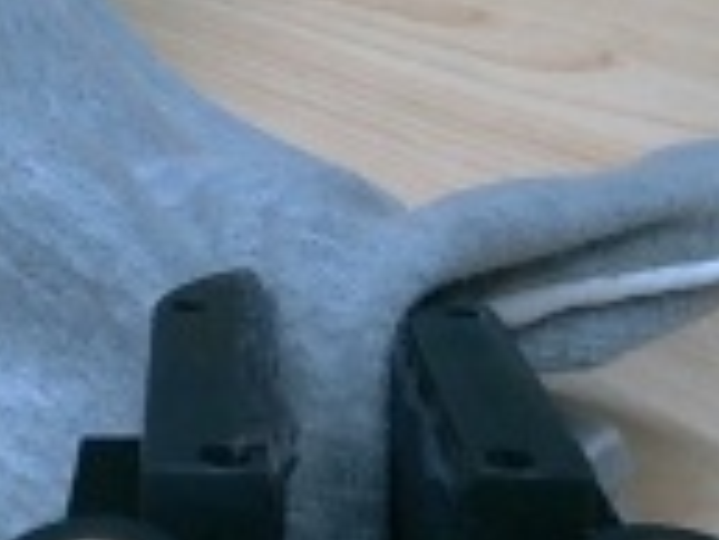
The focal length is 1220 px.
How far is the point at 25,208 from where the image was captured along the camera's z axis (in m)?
0.109

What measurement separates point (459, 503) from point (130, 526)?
0.80 inches

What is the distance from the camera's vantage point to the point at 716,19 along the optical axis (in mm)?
300

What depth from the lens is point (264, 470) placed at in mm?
74

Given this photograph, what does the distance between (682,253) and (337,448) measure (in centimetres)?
4.9

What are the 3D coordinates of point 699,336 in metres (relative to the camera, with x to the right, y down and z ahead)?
(0.063, 0.013, 0.237)

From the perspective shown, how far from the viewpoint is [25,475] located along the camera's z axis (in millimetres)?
102

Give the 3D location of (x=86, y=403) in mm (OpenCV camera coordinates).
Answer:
(-24, 12, 106)

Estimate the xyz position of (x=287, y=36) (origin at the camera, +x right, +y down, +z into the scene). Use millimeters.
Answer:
(-19, -57, 303)

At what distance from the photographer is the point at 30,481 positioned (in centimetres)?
10.2

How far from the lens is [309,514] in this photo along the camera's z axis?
3.72 inches

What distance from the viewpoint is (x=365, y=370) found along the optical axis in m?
0.097

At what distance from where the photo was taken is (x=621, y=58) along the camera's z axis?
11.50 inches

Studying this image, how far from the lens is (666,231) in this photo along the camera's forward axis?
0.124 metres

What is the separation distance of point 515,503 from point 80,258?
0.160 ft
